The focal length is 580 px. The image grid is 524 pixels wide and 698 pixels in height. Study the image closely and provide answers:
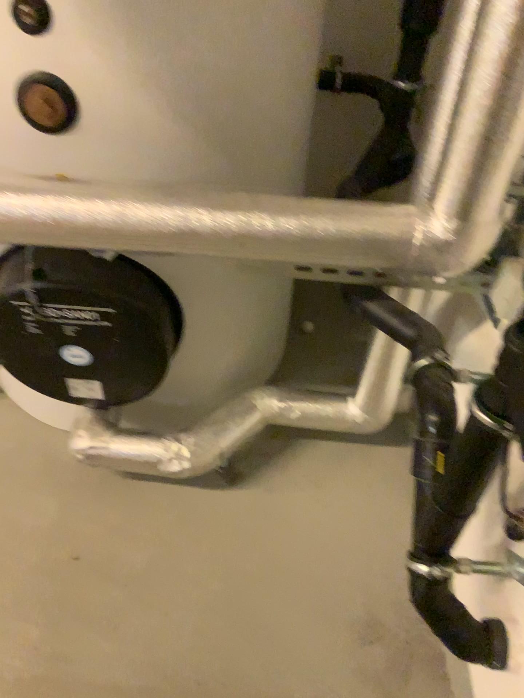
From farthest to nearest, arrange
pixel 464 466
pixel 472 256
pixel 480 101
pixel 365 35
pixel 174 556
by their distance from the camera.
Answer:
pixel 365 35
pixel 174 556
pixel 472 256
pixel 464 466
pixel 480 101

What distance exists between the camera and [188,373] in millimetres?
1526

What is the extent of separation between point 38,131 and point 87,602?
968 millimetres

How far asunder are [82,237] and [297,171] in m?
0.58

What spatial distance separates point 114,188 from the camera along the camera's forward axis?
964 millimetres

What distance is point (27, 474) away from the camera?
149 centimetres

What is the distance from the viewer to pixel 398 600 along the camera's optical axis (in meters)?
1.31

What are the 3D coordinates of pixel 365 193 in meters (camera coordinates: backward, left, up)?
(-1.62, -0.29, 0.41)

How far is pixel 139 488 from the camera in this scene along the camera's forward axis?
1477mm

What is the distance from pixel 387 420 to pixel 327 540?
0.40 m

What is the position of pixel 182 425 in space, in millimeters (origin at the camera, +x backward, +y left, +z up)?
(-1559, 209, -225)

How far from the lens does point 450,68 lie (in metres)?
0.80

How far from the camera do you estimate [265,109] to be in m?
1.15

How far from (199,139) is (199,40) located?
170 millimetres

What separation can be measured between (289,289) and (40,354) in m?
0.79

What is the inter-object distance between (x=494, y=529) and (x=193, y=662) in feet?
2.16

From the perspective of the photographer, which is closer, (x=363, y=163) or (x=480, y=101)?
(x=480, y=101)

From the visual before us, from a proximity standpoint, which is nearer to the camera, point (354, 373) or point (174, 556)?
point (174, 556)

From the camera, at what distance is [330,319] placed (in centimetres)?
201

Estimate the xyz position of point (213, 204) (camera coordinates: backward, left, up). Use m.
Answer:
(-0.92, 0.08, 0.22)

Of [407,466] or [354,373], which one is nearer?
[407,466]

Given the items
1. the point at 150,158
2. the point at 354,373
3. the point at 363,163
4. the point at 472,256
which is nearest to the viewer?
the point at 472,256

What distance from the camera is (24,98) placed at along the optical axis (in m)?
0.99
